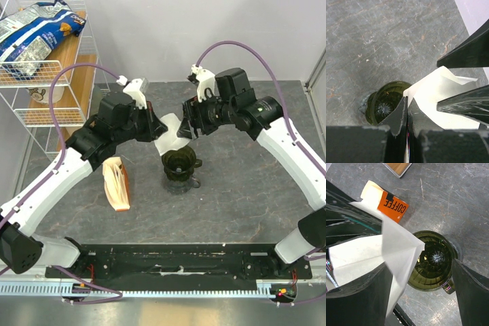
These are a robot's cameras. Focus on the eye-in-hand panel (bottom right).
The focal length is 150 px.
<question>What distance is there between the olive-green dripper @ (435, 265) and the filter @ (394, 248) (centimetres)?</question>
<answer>Straight line: 19.8 centimetres.</answer>
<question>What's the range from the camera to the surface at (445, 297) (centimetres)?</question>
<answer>Roughly 40.4 centimetres.</answer>
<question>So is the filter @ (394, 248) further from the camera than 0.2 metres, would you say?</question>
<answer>no</answer>
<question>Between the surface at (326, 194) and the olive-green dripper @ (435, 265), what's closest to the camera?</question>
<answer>The surface at (326, 194), by the look of it.</answer>
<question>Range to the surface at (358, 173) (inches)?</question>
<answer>It's roughly 21.5 inches from the lens.</answer>
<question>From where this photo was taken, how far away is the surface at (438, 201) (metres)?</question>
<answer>0.417 metres from the camera.</answer>
